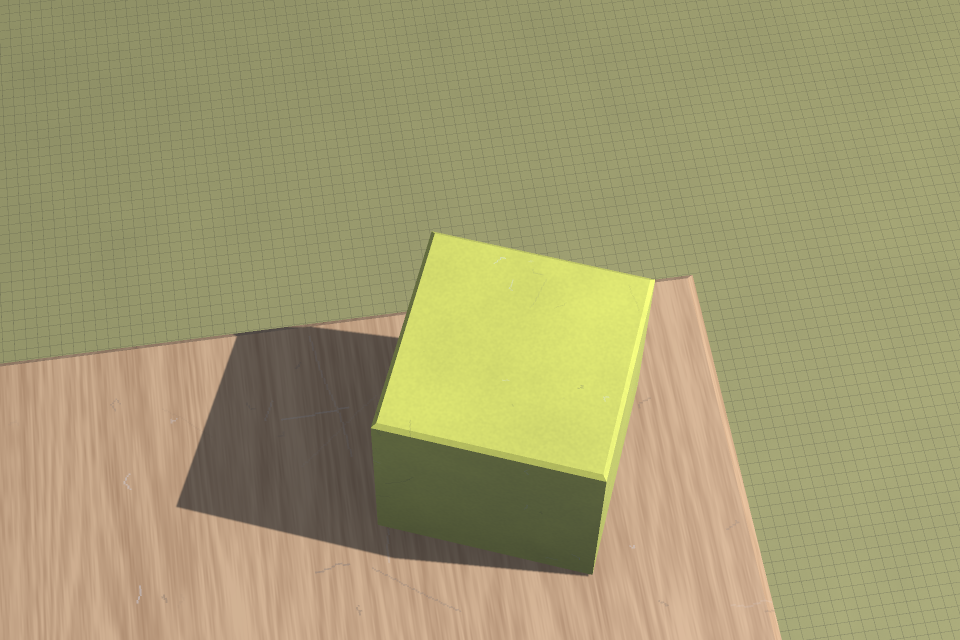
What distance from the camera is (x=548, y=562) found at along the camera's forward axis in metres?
0.48

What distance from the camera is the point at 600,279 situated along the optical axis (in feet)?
1.51

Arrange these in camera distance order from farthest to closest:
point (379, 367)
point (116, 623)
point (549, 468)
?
point (379, 367)
point (116, 623)
point (549, 468)

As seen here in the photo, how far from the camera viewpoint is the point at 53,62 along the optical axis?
5.189ft

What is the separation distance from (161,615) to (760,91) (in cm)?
116.4

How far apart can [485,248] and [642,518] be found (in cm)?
7.8

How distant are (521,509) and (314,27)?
1182mm

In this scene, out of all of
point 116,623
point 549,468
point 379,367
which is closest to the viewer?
point 549,468

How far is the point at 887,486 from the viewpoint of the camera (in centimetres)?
140.7

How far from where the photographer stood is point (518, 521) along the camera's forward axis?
0.47 meters

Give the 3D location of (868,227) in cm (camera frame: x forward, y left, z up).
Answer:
(151.4, -28.8, 6.9)

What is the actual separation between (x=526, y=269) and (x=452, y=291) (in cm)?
1.8

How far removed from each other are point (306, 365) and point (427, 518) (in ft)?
0.19

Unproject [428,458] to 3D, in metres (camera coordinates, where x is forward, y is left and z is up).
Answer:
(0.449, 0.011, -0.030)

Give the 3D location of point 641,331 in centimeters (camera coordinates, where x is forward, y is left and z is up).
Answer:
(45.6, -3.6, -0.3)

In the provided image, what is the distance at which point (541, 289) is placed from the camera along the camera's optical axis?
46.0 cm

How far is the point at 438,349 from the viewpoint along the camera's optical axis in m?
0.45

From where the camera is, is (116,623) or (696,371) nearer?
(116,623)

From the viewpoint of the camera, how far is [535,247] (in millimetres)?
1502

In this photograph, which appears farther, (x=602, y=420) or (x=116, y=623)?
(x=116, y=623)

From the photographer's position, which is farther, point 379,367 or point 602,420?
point 379,367

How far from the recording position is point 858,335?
57.77 inches

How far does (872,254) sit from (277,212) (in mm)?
441
